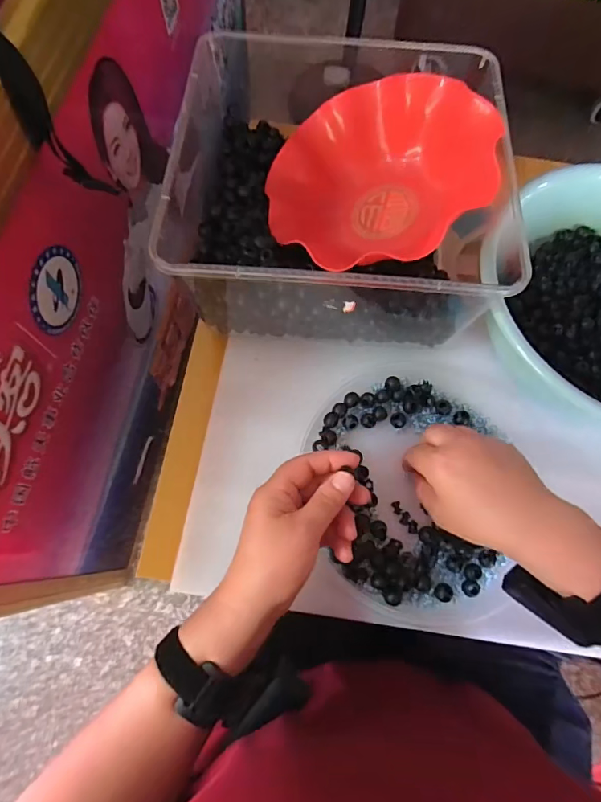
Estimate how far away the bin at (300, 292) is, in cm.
45.0
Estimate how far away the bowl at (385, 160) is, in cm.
46.0
